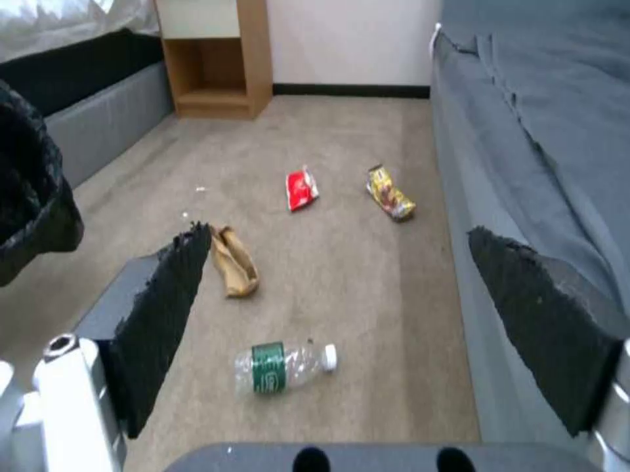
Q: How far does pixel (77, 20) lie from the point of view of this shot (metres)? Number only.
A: 1.085
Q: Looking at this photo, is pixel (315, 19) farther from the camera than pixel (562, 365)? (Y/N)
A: Y
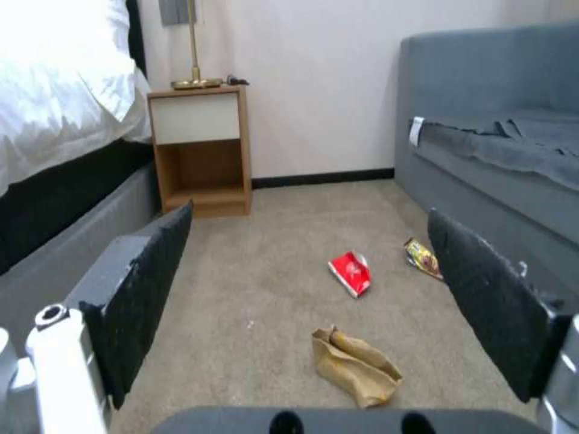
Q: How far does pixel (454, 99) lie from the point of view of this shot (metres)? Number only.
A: 1.486
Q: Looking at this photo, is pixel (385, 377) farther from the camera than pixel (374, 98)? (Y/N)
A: N
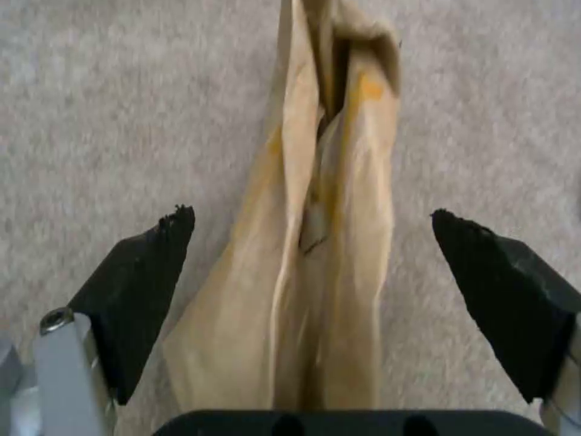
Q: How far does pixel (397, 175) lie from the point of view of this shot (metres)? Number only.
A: 0.198
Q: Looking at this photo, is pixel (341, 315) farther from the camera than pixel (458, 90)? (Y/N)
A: N
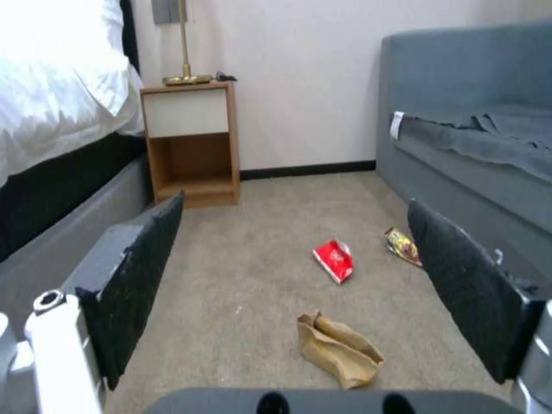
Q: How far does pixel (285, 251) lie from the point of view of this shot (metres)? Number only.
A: 1.038
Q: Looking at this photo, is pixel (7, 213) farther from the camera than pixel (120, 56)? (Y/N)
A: N
